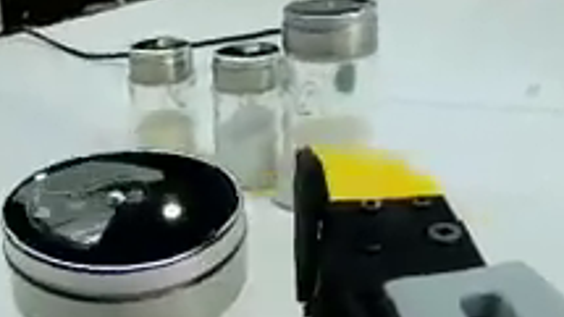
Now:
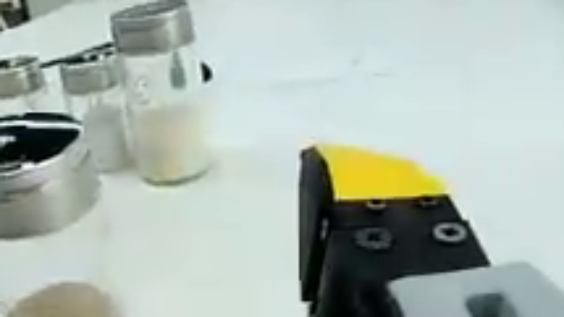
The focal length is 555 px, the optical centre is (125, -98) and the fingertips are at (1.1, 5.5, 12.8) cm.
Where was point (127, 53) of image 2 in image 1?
[298, 56]
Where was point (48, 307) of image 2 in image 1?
out of view
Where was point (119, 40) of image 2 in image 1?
[289, 37]
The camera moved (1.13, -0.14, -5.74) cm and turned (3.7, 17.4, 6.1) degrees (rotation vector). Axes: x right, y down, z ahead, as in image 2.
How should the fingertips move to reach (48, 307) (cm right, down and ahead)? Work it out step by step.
In image 1: out of view, so can't triangulate
Depth ≈ 13.9 cm
Right of the camera ≈ -2.4 cm
Down from the camera ≈ 12.8 cm
From the fingertips = (right, down, depth) - fingertips = (-2.4, 12.8, 13.9) - (1.1, 5.5, 12.8) = (-3.5, 7.3, 1.1) cm
If I closed now, would that point be between the fingertips? no
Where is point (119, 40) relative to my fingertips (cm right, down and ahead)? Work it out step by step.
In image 1: (289, 37)
Lens distortion: too large to triangulate
Depth ≈ 35.2 cm
Right of the camera ≈ -0.4 cm
Down from the camera ≈ 9.0 cm
From the fingertips = (right, down, depth) - fingertips = (-0.4, 9.0, 35.2) - (1.1, 5.5, 12.8) = (-1.5, 3.5, 22.4) cm
If I closed now, would that point be between the fingertips? no
